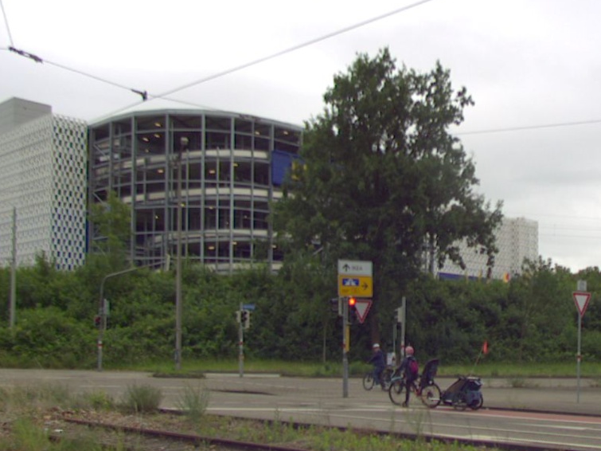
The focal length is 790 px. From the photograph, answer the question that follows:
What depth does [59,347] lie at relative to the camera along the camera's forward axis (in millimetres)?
50605

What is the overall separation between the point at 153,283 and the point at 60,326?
1098cm

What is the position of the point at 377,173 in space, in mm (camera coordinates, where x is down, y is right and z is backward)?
(-3358, 5250, -53335)

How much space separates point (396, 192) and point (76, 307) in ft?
75.9

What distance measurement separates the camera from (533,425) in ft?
53.1

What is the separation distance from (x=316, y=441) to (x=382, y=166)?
41375 mm

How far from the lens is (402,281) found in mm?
53247

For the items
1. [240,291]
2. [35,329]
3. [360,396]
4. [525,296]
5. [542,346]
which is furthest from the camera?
[240,291]

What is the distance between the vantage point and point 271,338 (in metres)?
54.5

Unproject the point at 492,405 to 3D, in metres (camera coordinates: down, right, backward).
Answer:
(5.10, 5.63, -22.43)

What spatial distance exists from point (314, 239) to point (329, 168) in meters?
4.98

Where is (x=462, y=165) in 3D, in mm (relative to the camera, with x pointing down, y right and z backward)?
(-4417, 12262, -59714)

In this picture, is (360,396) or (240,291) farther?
(240,291)

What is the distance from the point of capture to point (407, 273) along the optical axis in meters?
53.7

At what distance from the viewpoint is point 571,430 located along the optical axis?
48.5 feet

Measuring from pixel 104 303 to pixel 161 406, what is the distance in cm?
4211

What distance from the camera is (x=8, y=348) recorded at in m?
50.8

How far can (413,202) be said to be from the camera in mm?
59208

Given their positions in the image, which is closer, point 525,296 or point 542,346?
point 525,296

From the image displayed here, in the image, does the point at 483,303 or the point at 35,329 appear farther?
the point at 483,303

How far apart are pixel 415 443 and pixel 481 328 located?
4996 centimetres

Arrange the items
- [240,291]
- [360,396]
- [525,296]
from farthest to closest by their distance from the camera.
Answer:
[240,291] > [525,296] > [360,396]

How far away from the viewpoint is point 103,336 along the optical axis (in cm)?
5251
